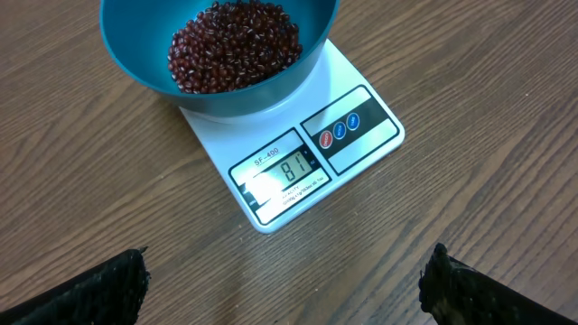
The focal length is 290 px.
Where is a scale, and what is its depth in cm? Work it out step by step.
Location: (290, 150)
Edges: (221, 174), (366, 82)
Apparent size = √((366 - 221)² + (174 - 82)²) = 172 px
Real size ≈ 15.2 cm
Depth = focal length × real size / apparent size = 290 × 15.2 / 172 = 25.6 cm
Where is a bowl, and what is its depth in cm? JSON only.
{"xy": [139, 22], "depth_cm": 23.4}
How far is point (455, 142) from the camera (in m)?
0.26
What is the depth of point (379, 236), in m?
0.24
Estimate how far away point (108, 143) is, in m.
0.28
